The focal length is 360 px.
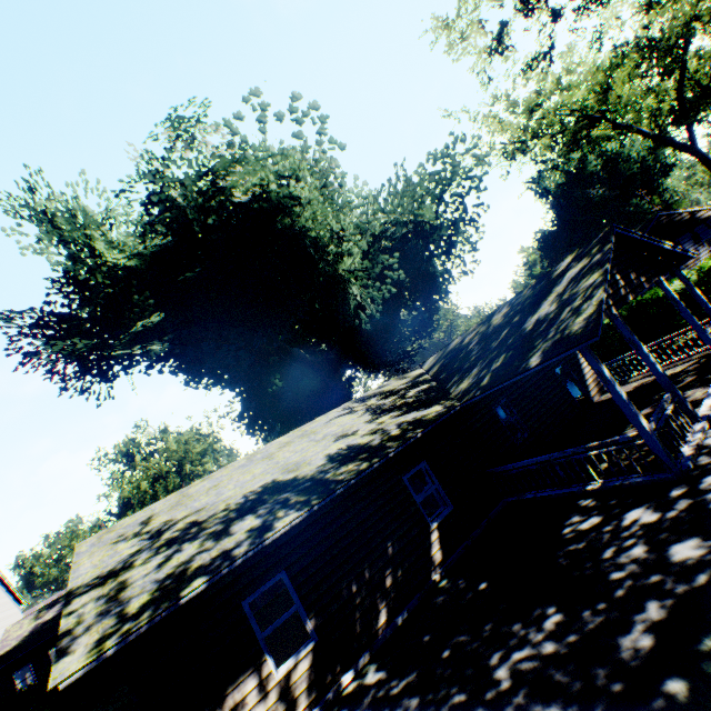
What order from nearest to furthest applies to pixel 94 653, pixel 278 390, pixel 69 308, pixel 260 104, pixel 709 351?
pixel 94 653, pixel 709 351, pixel 69 308, pixel 260 104, pixel 278 390

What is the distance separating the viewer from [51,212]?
60.7 feet

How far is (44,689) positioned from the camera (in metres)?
16.7

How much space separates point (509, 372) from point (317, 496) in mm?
5884

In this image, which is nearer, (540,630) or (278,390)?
(540,630)

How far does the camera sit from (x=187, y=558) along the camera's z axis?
7.27 m

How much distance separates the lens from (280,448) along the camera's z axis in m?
13.0

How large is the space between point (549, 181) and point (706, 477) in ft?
255

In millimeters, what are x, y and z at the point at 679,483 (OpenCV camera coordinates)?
(6925, 2744, 7602)

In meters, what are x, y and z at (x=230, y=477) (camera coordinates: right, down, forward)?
(-4.10, 3.99, 11.66)

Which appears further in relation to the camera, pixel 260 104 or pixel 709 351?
pixel 260 104

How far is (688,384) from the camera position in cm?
1202

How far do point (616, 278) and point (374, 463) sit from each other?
30.5 feet

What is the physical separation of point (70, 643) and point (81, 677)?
18780 millimetres

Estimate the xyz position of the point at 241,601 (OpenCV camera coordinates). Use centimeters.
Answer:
(-238, 514, 742)

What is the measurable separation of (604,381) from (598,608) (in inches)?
180

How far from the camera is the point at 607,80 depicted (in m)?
24.5

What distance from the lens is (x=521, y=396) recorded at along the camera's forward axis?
14.3 metres

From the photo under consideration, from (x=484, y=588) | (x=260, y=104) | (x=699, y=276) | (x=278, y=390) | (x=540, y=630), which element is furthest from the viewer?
(x=278, y=390)

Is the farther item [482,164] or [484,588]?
[482,164]

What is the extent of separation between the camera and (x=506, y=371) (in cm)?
977

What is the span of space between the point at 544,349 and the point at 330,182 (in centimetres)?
1605

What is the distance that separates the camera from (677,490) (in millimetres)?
7438
